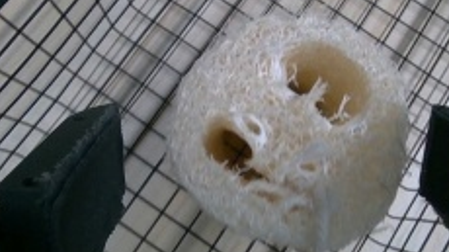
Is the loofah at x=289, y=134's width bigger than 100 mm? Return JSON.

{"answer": false}

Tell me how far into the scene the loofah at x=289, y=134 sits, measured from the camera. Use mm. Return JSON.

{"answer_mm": 102}

